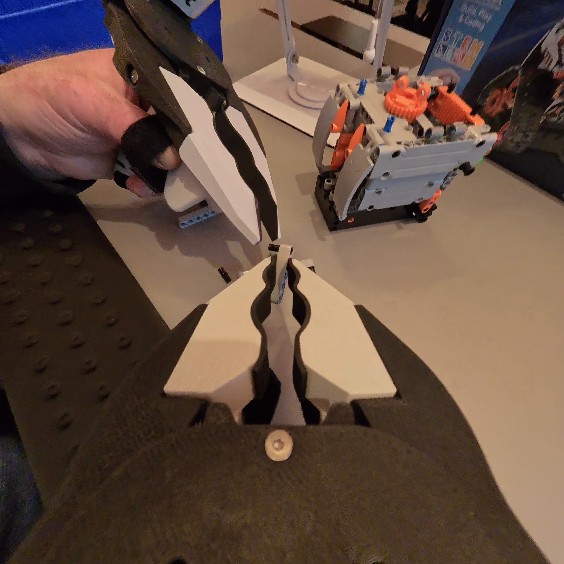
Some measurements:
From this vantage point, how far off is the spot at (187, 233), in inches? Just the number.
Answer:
9.3
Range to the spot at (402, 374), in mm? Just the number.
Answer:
68
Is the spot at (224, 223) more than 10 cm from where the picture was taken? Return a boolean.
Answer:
true
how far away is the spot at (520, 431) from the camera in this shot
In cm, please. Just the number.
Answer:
16.5
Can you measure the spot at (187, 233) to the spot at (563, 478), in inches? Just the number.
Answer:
13.3
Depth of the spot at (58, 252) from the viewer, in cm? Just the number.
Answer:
19.9
